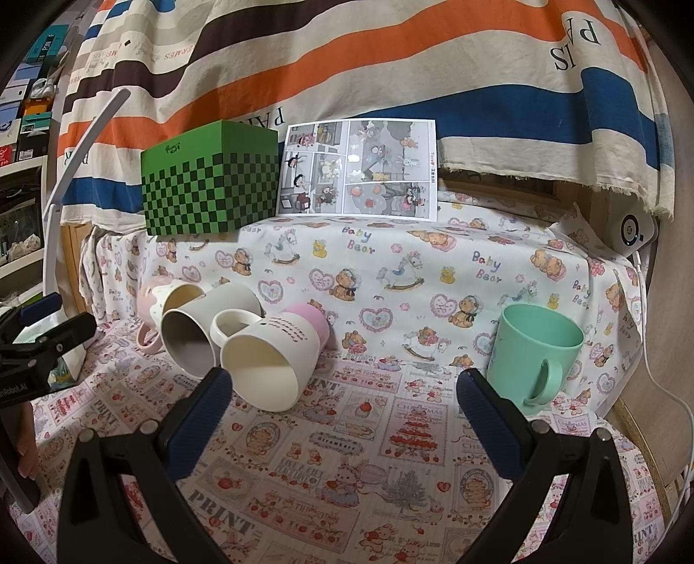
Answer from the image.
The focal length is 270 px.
<question>Work out how far the mint green cup is from the camera's viewpoint. Answer in a sentence.</question>
<answer>Its depth is about 168 mm.</answer>
<question>From the point at (382, 361), how far is the point at (234, 446)? Answer in a sentence.</question>
<answer>The distance is about 185 mm.</answer>
<question>how about the comic sheet, is it farther than 500 mm from the camera
Yes or no?</question>
<answer>no</answer>
<question>Camera distance of the point at (278, 111)? Answer in a sentence.</question>
<answer>I'd estimate 352 mm.</answer>
